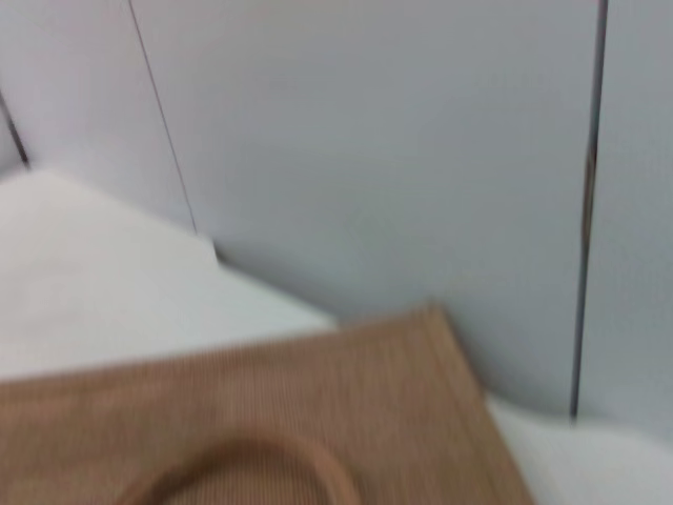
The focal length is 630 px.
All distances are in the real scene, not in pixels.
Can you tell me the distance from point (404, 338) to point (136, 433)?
0.19 m

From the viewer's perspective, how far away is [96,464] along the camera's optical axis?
0.40m

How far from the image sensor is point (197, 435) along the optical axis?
404 millimetres

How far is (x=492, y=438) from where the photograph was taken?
38.0 centimetres

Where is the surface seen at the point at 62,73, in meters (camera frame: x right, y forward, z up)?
(-0.300, 0.687, 0.193)

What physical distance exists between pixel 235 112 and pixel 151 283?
0.570ft

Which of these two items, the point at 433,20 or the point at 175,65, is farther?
the point at 175,65

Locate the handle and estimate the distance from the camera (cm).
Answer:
(242, 457), 38.1 cm

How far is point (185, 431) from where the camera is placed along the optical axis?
0.41 meters

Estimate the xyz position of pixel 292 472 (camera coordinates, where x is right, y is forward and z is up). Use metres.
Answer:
(-0.029, 0.370, -0.127)

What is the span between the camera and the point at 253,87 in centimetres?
47.6

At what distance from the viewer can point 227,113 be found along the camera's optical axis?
0.52 meters

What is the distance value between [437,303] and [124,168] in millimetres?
413

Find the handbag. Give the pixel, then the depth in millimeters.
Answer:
[348, 410], 408 millimeters

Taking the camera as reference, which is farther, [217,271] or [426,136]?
[217,271]

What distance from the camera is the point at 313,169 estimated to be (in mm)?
480

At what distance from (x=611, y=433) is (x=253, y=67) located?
34.3cm

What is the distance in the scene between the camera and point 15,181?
80.4 centimetres
